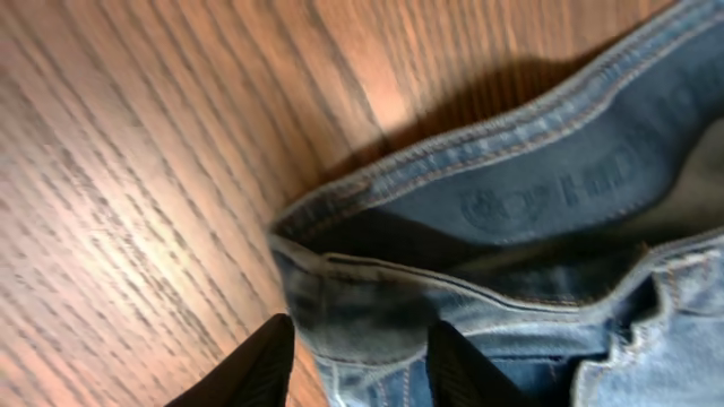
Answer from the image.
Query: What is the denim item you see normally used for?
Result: It is normally worn as clothing.
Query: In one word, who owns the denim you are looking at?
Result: I can't tell who owns it from the photo.
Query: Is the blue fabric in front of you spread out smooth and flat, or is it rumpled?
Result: It is rumpled.
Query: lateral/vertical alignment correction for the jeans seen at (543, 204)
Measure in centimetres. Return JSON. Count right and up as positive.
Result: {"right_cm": 5.3, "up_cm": 2.6}
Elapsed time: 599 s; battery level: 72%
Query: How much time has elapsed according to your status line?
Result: 599 s
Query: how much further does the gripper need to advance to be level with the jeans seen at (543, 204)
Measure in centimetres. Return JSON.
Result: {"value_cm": 2.5}
